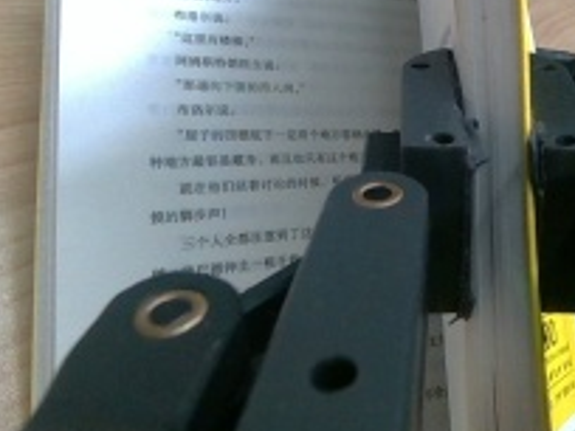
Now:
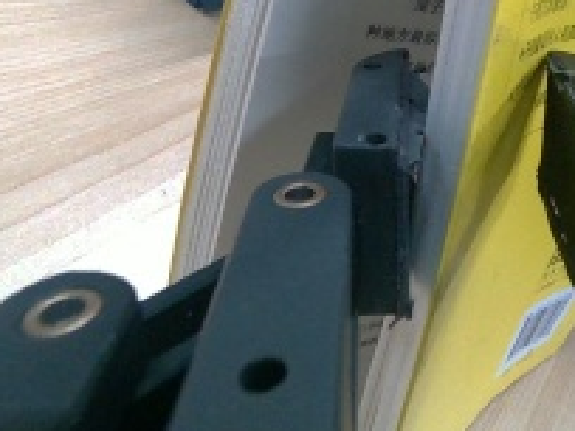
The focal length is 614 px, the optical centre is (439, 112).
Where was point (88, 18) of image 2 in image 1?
out of view
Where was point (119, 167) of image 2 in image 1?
hidden
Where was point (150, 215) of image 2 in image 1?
hidden
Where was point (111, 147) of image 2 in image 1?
hidden
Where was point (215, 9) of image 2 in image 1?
out of view
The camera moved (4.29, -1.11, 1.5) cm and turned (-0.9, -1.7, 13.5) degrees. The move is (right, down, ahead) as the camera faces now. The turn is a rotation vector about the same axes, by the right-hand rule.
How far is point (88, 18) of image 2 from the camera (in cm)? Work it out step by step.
Match in image 1: out of view, so can't triangulate
Depth by eye ≈ 24.9 cm
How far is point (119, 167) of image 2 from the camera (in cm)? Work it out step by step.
Match in image 1: hidden, so can't triangulate
Depth by eye ≈ 20.7 cm
